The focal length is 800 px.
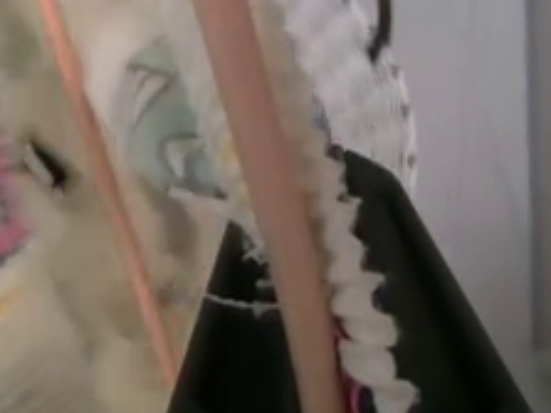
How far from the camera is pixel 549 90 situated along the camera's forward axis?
4.491ft

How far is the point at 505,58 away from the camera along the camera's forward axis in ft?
4.56

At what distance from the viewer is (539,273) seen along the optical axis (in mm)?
1304

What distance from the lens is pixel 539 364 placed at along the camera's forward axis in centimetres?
126.6

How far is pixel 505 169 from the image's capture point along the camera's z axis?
4.387 ft

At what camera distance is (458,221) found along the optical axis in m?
1.28

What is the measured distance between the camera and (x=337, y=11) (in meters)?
0.75
